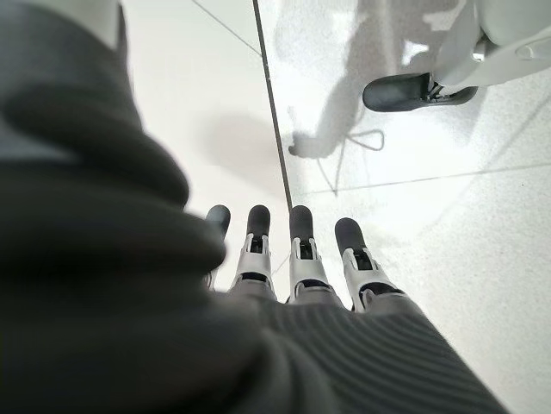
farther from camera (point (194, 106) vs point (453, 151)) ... Point (453, 151).
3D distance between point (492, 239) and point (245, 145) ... 19.7 inches.
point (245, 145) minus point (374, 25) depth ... -3.0 inches.
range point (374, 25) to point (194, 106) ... 16.3 inches.
